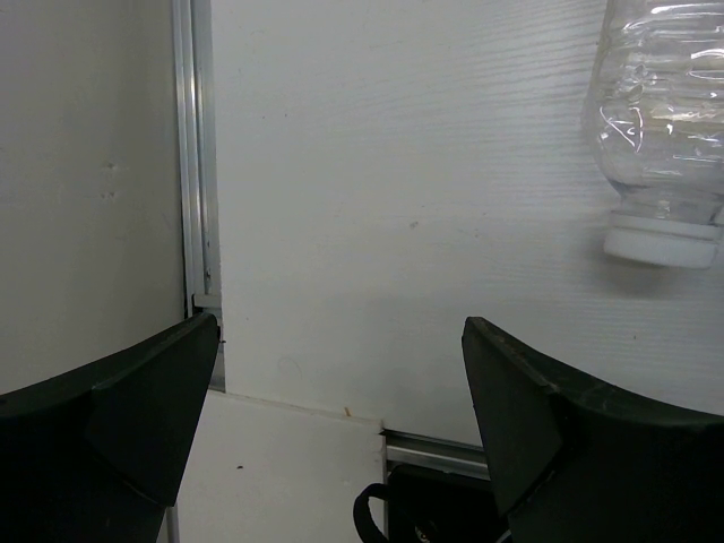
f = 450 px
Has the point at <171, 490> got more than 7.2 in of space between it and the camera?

no

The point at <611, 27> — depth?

18.2 cm

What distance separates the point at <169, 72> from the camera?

38.6 cm

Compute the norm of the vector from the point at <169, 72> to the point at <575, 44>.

32.5 cm

